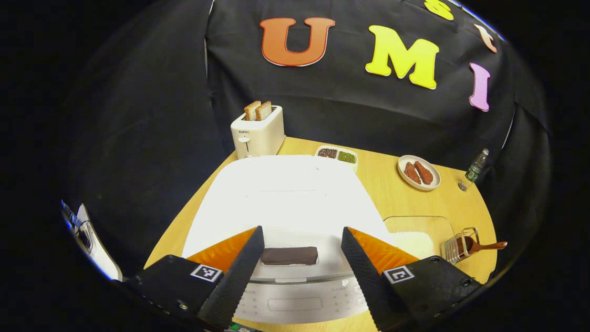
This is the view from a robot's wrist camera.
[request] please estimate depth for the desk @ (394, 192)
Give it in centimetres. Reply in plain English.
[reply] The desk @ (394, 192) appears at a camera distance of 44.6 centimetres.
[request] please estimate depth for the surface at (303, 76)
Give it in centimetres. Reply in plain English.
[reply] The surface at (303, 76) appears at a camera distance of 58.2 centimetres.
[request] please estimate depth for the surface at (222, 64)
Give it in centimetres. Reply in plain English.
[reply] The surface at (222, 64) appears at a camera distance of 57.1 centimetres.
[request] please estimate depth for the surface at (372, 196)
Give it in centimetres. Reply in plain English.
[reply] The surface at (372, 196) appears at a camera distance of 43.8 centimetres.
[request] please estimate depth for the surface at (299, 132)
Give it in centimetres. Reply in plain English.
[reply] The surface at (299, 132) appears at a camera distance of 75.3 centimetres.
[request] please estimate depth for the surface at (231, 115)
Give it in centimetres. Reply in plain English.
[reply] The surface at (231, 115) appears at a camera distance of 74.9 centimetres.
